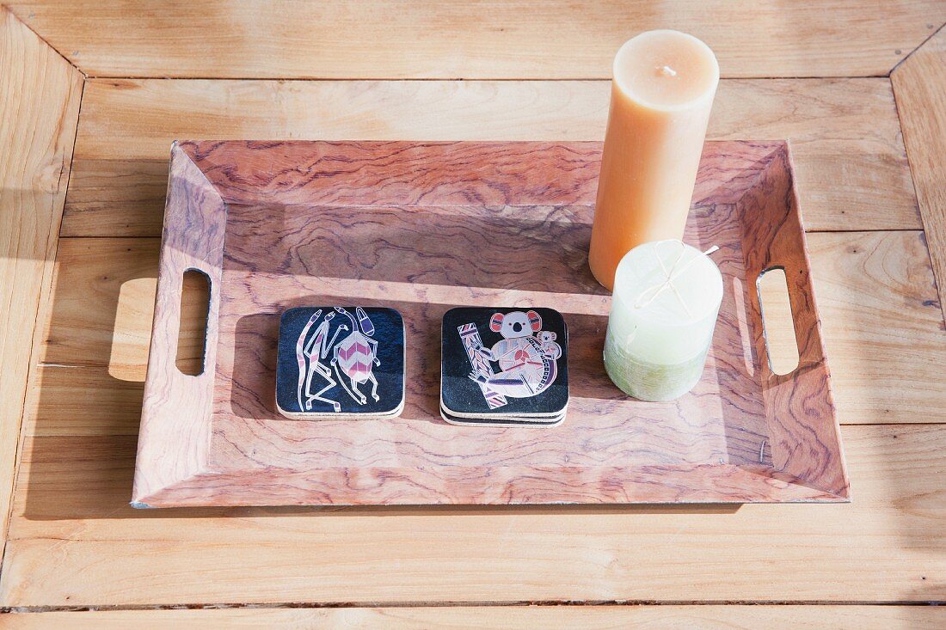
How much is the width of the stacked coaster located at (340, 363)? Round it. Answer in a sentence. It measures about 4 inches.
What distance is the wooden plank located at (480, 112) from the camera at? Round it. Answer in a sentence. It's 46 inches away.
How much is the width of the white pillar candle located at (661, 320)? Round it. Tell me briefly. Around 3 inches, I'd say.
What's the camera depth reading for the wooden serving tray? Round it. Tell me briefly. Roughly 41 inches from the viewpoint.
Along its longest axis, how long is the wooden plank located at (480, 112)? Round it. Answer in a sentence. I make the wooden plank located at (480, 112) about 27 inches.
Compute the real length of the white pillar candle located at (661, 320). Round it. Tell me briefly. close to 4 inches
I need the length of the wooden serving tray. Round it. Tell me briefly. Around 19 inches long.
